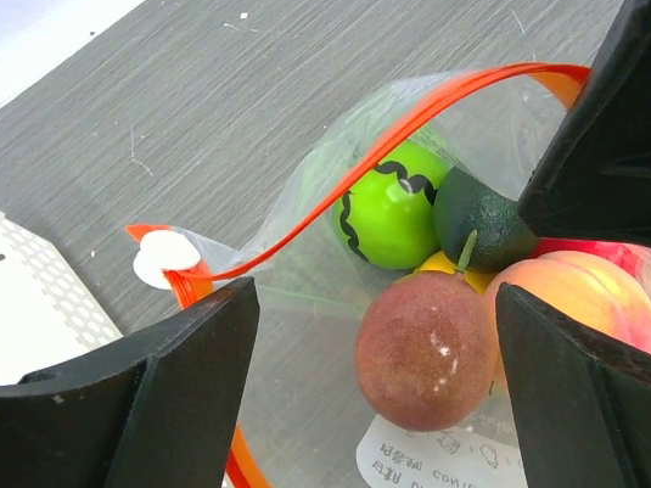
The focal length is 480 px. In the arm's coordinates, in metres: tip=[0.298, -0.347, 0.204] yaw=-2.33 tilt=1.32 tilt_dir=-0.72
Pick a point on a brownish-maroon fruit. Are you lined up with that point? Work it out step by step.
Brownish-maroon fruit: pixel (426, 347)
Going straight down, the gripper lands at: (393, 329)
Offset right in the picture ≈ 0.014 m
Offset up in the picture ≈ -0.007 m
Picture right, in the arm's axes = (cos(yaw), sin(yaw)) = (cos(-2.33), sin(-2.33)) = (-0.688, -0.725)
Picture up, in the arm's axes = (-sin(yaw), cos(yaw)) = (0.725, -0.688)
Move = offset right * picture right + offset up * picture up = 0.014 * (-0.688, -0.725) + (-0.007) * (0.725, -0.688) = (-0.015, -0.005) m
Target = tip + move = (0.298, -0.347) + (-0.015, -0.005) = (0.283, -0.352) m
Length of the move = sqrt((-0.015)^2 + (-0.005)^2) = 0.016 m
Lined up (within 0.02 m)? 0.016 < 0.02, so yes
